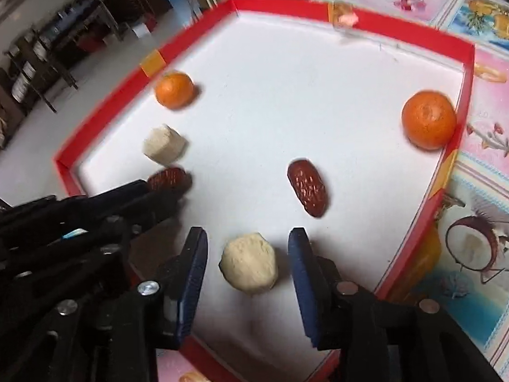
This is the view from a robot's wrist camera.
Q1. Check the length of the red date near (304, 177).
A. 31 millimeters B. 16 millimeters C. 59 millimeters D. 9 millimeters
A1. A. 31 millimeters

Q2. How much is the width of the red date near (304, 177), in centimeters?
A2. 1.5 centimeters

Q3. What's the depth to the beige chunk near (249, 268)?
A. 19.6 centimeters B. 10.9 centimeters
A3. B. 10.9 centimeters

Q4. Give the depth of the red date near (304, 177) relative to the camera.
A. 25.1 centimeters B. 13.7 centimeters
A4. B. 13.7 centimeters

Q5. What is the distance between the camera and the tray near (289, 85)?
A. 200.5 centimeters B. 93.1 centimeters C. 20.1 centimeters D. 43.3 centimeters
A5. C. 20.1 centimeters

